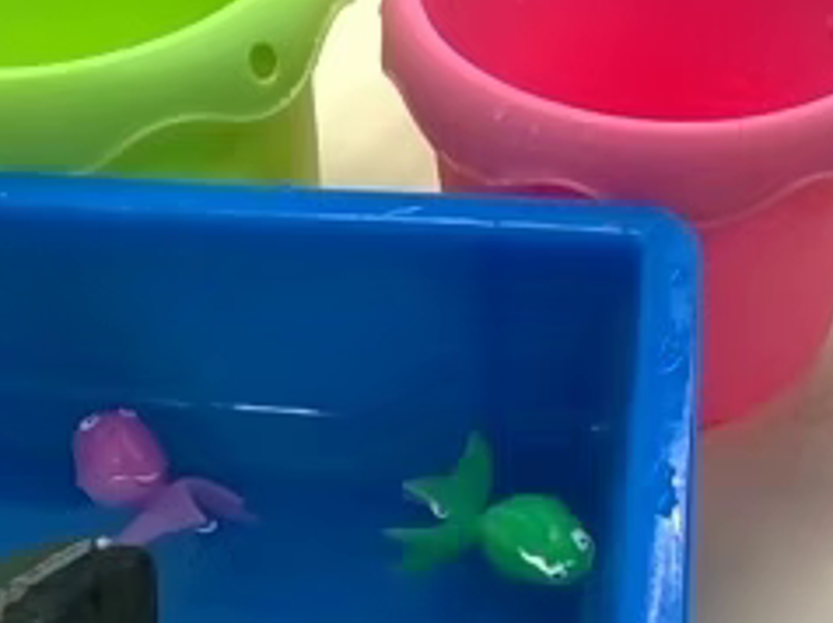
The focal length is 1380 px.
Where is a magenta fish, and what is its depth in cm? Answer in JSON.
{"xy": [124, 470], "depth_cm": 27.1}
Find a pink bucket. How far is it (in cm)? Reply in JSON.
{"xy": [698, 33], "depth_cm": 31.9}
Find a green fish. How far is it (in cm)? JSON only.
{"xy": [526, 533], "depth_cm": 25.5}
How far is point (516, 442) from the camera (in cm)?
26.6
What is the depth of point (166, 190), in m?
0.247
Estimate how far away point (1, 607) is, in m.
0.076
